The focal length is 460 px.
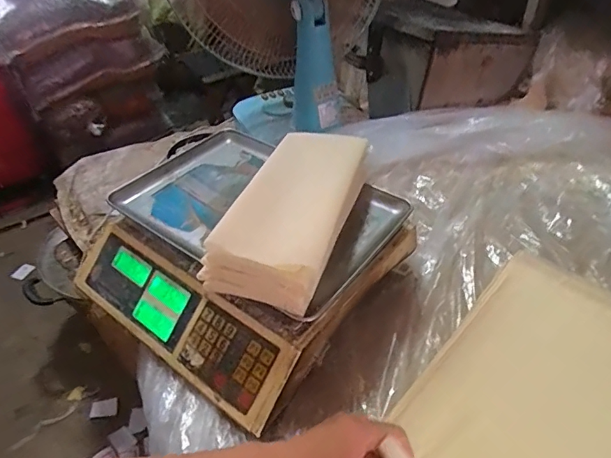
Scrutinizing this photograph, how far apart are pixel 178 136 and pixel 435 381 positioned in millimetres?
691

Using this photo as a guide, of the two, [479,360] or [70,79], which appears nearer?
[479,360]

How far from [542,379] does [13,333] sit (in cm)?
119.4

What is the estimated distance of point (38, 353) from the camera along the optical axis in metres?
1.114

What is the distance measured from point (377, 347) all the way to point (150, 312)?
0.909 ft

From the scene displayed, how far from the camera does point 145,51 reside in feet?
5.089

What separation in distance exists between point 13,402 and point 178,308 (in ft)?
2.425

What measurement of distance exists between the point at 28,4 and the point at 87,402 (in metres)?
0.999

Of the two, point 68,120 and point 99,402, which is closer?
point 99,402

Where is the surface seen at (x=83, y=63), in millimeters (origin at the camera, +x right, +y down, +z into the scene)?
(-736, -549, 1515)

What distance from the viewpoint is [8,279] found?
51.41 inches

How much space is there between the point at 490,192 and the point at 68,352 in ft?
3.353

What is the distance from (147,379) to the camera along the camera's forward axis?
0.519m

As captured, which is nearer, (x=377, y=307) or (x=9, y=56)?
(x=377, y=307)

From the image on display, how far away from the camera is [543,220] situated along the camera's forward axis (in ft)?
2.275

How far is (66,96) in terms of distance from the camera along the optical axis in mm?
1585

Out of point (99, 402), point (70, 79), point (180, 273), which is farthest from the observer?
point (70, 79)

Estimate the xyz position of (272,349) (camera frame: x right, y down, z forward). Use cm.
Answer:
(-3.4, 12.3, 46.7)

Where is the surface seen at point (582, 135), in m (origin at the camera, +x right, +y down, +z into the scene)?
(0.485, -0.163, 0.799)

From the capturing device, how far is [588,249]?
644 mm

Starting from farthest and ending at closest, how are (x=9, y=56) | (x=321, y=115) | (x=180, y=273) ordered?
(x=9, y=56) > (x=321, y=115) > (x=180, y=273)

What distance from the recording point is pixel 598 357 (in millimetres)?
507

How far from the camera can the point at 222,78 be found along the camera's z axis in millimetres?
1650
